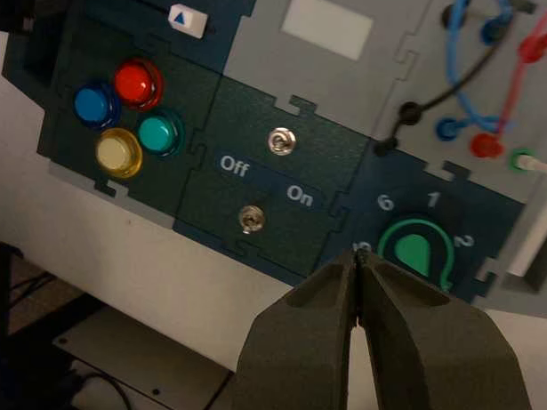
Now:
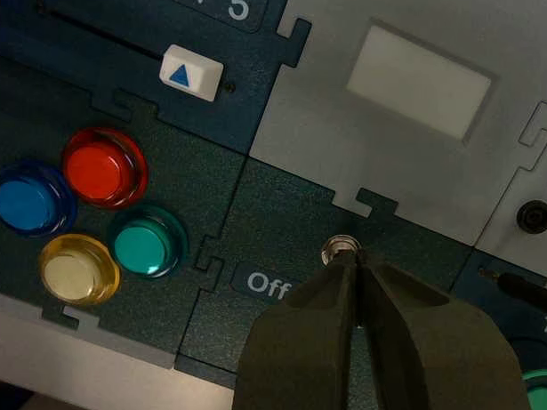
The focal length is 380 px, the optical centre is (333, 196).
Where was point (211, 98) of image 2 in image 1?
[199, 35]
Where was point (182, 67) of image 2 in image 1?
[181, 13]
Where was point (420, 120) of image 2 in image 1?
[328, 48]
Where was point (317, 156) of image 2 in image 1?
[264, 74]
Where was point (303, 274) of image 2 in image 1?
[257, 157]
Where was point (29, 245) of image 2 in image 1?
[91, 134]
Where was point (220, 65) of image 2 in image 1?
[204, 15]
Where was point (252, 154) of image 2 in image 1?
[224, 73]
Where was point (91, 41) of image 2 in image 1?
[135, 6]
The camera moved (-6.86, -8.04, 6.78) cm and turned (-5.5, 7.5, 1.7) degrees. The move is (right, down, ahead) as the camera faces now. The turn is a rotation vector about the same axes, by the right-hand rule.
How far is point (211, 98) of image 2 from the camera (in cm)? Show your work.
In image 1: (199, 35)
Lens distortion: small
Corrected for the turn = (199, 35) rotated by (5.5, -7.5, -1.7) degrees = (126, -16)
Disparity in y = -16 - 98 = -114 px
Pixels from centre = -16 - 196 = -212 px
Depth = (focal length * move down - pixels from centre * move ahead) / disparity = (380 * (-8.04) - (-212) * 6.78) / (-114) = (-3055.2 - (-1437.36)) / (-114) = -1617.84 / (-114) = 14.2 cm
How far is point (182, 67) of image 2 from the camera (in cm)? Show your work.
In image 1: (181, 13)
Lens distortion: small
Corrected for the turn = (181, 13) rotated by (5.5, -7.5, -1.7) degrees = (102, -43)
Disparity in y = -43 - 67 = -110 px
Pixels from centre = -43 - 196 = -239 px
Depth = (focal length * move down - pixels from centre * move ahead) / disparity = (380 * (-8.04) - (-239) * 6.78) / (-110) = (-3055.2 - (-1620.42)) / (-110) = -1434.78 / (-110) = 13.0 cm
